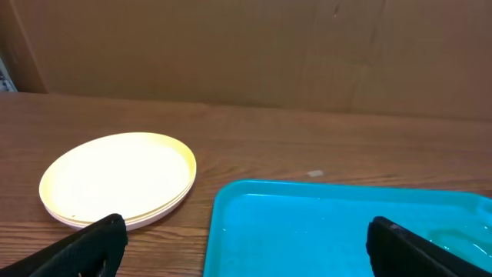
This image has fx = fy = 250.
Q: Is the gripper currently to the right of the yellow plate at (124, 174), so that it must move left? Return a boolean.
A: true
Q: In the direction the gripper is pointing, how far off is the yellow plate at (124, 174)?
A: Roughly 21.8 cm ahead of the tips.
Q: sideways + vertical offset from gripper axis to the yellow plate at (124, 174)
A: Move the gripper 17.1 cm left and 12.3 cm down.
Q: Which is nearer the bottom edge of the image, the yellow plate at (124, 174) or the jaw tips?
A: The jaw tips are nearer the bottom of the image than the yellow plate at (124, 174).
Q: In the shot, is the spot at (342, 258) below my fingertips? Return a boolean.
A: True.
